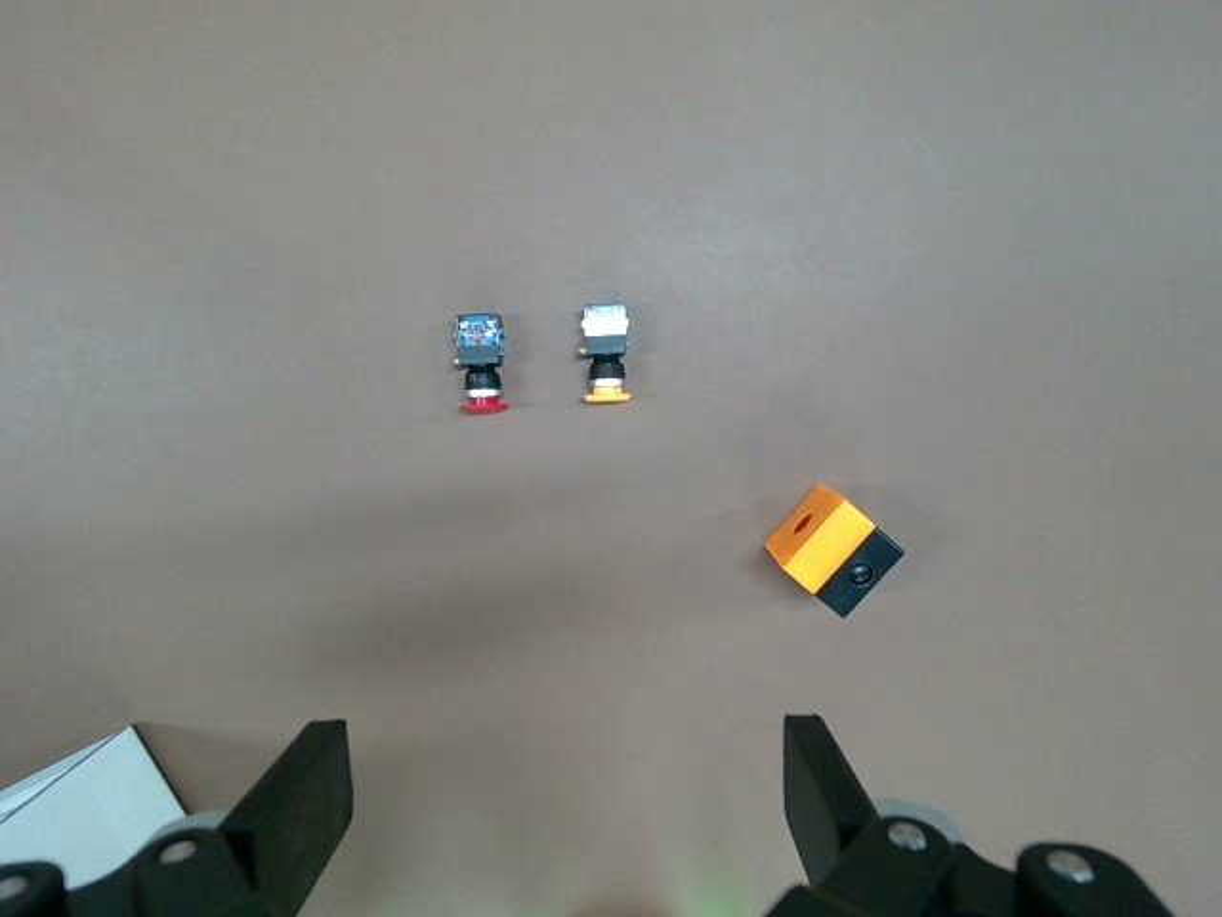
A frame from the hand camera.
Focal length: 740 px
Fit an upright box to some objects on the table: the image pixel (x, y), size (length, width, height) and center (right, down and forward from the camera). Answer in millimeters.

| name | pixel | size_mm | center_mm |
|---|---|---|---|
| orange and black block | [825, 543] | [74, 71, 76] | [175, 68, 599] |

